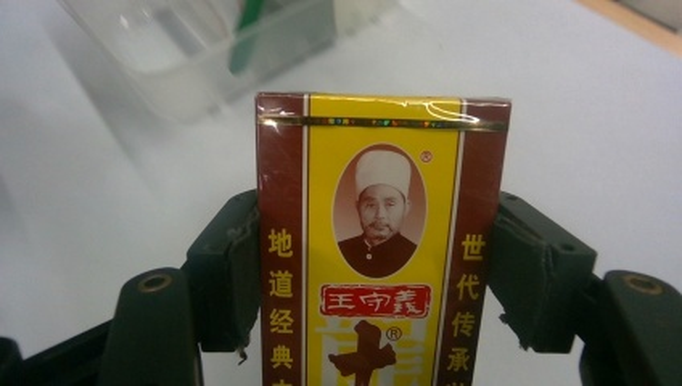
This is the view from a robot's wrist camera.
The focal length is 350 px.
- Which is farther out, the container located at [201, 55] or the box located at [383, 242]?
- The container is further away.
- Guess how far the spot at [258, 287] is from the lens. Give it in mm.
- Depth: 85 millimetres.
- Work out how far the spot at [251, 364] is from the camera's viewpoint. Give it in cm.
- The depth is 17.0 centimetres.
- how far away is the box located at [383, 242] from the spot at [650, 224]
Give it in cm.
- Around 20.2 centimetres.
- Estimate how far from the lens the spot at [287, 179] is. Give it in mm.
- Depth: 83 millimetres.
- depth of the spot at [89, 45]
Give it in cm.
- The depth is 27.5 centimetres.
